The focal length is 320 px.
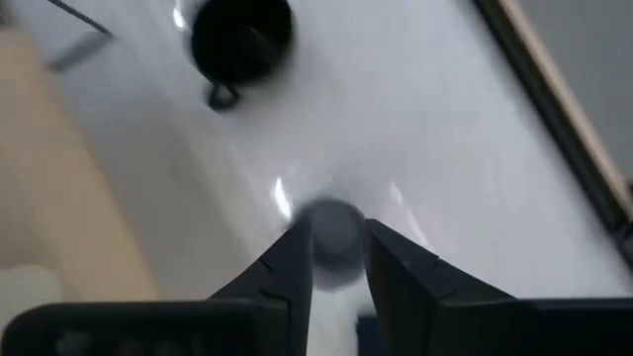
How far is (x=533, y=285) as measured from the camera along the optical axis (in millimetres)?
384

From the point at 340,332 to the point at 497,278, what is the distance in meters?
0.20

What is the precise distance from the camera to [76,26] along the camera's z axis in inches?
16.44

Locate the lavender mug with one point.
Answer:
(331, 237)

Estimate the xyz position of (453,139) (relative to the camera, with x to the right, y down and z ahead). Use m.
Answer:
(0.166, -0.046, 0.386)

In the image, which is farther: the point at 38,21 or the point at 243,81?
the point at 38,21

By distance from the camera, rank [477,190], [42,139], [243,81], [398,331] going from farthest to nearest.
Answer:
[477,190], [243,81], [42,139], [398,331]

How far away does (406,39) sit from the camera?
15.25 inches

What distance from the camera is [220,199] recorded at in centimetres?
40.6

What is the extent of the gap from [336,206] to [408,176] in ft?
0.31

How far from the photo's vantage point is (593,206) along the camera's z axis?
1.232ft

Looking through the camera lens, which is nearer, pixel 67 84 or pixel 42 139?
pixel 42 139

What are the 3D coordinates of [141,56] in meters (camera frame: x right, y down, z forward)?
(-0.224, -0.157, 0.411)

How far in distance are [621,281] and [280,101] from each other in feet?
1.51

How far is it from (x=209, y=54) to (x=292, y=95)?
0.11m

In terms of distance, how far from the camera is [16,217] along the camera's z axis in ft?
0.87

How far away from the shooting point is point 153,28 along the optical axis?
410mm

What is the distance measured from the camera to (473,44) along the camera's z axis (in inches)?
15.05
